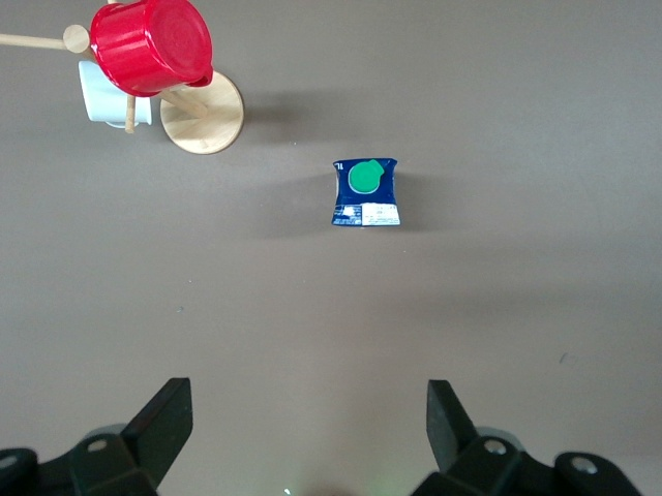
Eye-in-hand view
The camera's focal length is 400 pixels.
how much to nudge the hand left or right for the green cap at [366, 173]
Right 43 mm.
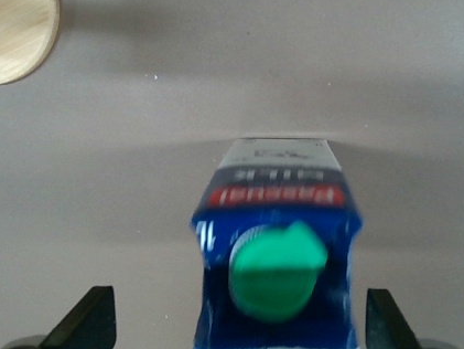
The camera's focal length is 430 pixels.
how much to nudge the hand left or right for the green cap at [277, 265]
Right 14 mm.
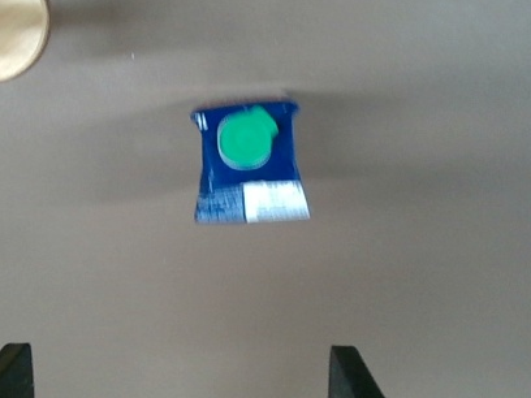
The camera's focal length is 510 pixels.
how much to nudge the hand left or right for the green cap at [247, 134]
Right 32 mm.
